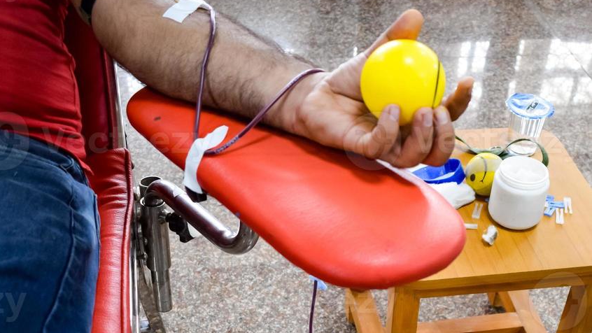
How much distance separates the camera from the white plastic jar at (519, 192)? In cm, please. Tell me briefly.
The white plastic jar at (519, 192) sits 126.2cm from the camera.
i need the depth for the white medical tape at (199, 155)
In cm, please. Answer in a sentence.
Looking through the camera, the white medical tape at (199, 155) is about 94.4cm away.
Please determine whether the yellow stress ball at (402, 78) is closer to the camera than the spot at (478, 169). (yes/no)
Yes
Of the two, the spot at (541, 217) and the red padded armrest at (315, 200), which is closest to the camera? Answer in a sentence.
In this photo, of the spot at (541, 217) and the red padded armrest at (315, 200), the one closer to the camera is the red padded armrest at (315, 200).
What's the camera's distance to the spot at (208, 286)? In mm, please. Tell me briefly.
The spot at (208, 286) is at a depth of 1693mm.
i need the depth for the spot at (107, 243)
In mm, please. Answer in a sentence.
Seen from the camera, the spot at (107, 243) lies at a depth of 1185mm.
